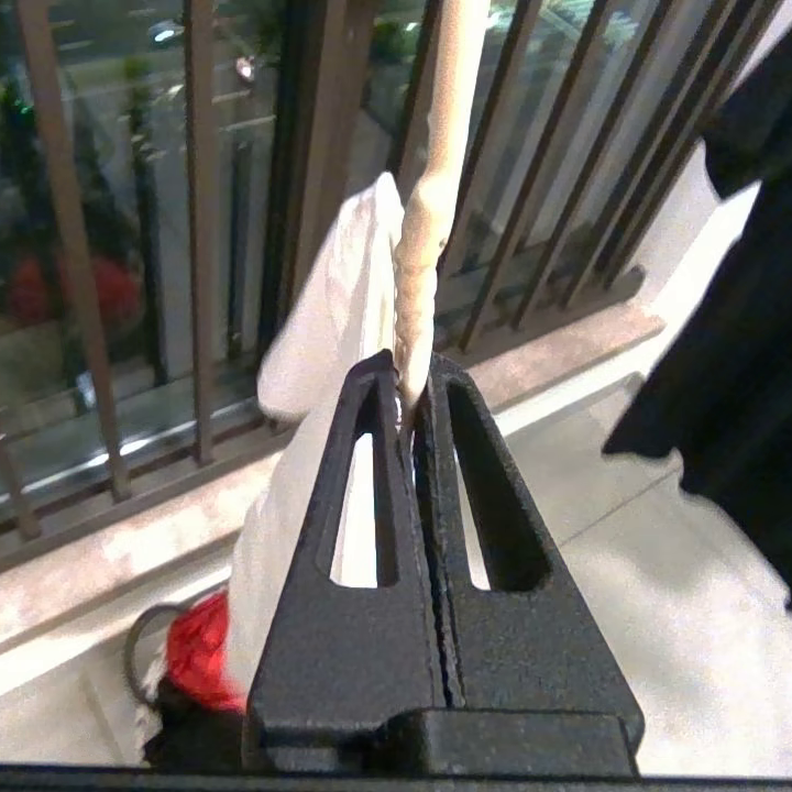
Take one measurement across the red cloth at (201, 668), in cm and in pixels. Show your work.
Actual size ≈ 12.8 cm
Endpoints: (191, 608), (208, 708)
Apparent size = √((208 - 191)² + (708 - 608)²) = 101 px
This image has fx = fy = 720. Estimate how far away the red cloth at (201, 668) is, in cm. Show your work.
Depth = focal length · actual size / apparent size = 720 · 12.8 / 101 = 91.2 cm
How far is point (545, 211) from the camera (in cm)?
116.4
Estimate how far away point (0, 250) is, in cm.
68.4
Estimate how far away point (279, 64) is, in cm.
70.6
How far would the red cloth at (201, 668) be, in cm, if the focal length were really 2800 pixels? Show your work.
Depth = focal length · actual size / apparent size = 2800 · 12.8 / 101 = 354.9 cm
